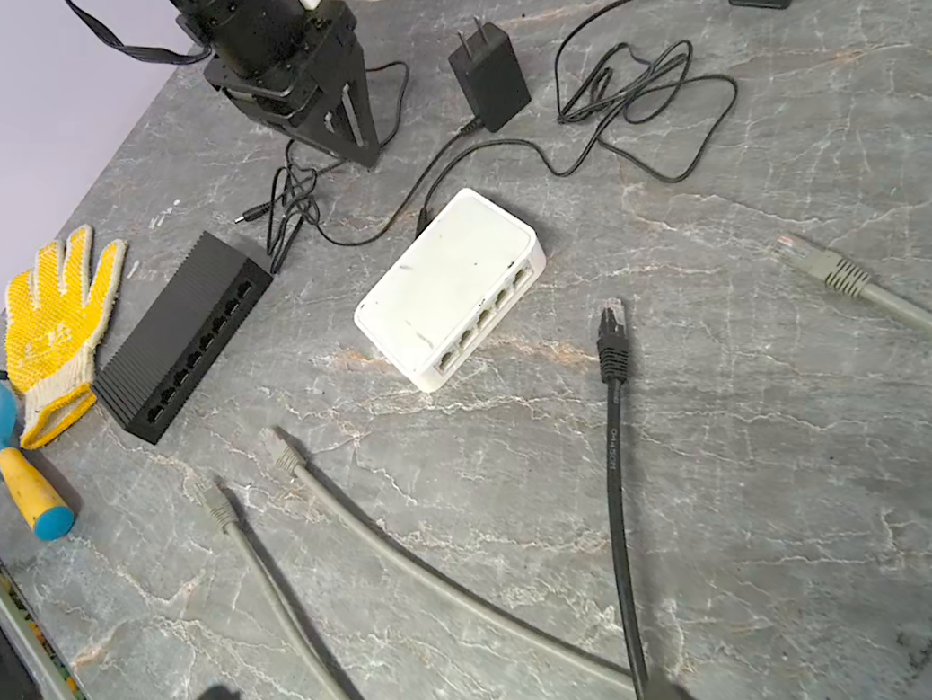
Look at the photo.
Going by the photo, to move the white switch at pixel (452, 279) to where the black switch at pixel (186, 330) is, would you go right or left?
Left.
Robot gripper fingers open to 5.7 cm: is the white switch at pixel (452, 279) too wide to fit between them? (Y/N)
Y.
